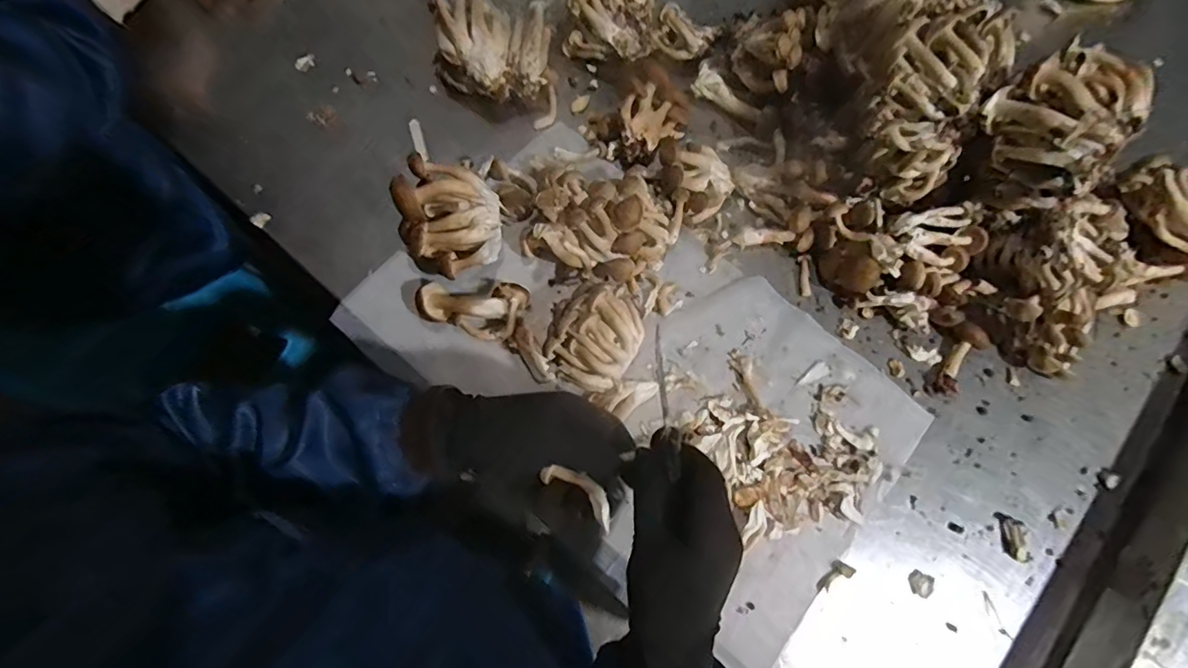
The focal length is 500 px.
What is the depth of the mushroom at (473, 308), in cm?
46.8
